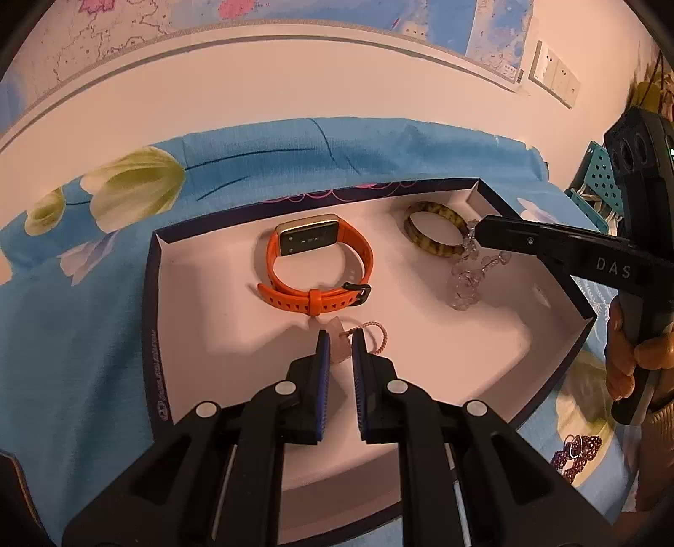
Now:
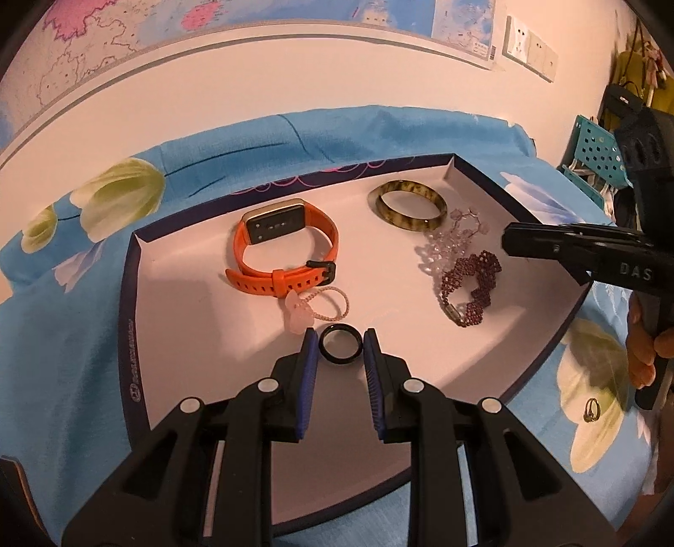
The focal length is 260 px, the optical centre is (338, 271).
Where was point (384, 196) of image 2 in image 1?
[413, 217]
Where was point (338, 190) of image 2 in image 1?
[370, 208]
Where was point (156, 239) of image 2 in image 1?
[178, 240]
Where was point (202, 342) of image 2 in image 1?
[231, 357]
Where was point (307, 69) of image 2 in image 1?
[342, 74]
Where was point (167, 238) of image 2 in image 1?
[189, 240]
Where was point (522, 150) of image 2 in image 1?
[536, 173]
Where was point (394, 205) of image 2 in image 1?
[423, 228]
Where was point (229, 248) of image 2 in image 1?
[259, 259]
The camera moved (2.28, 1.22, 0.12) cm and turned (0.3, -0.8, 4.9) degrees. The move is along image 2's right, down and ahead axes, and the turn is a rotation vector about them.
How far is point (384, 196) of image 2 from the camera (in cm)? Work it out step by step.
Match in image 1: (413, 217)
Lens distortion: small
Without the rotation = (413, 217) rotated by (-0.3, 0.8, -4.9) degrees = (412, 212)
Shift in x = 412 − 384 = 28 px
Pixels from centre = 412 − 338 = 74 px
Depth = (focal length × move right − pixels from centre × move ahead) / shift = (260 × 2.28 − 74 × 0.12) / 28 = (592.8 − 8.88) / 28 = 583.92 / 28 = 20.9 cm
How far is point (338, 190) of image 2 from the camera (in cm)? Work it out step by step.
Match in image 1: (370, 208)
Lens distortion: small
Without the rotation = (370, 208) rotated by (-0.3, 0.8, -4.9) degrees = (368, 207)
Shift in x = 368 − 338 = 30 px
Pixels from centre = 368 − 338 = 30 px
Depth = (focal length × move right − pixels from centre × move ahead) / shift = (260 × 2.28 − 30 × 0.12) / 30 = (592.8 − 3.6) / 30 = 589.2 / 30 = 19.6 cm
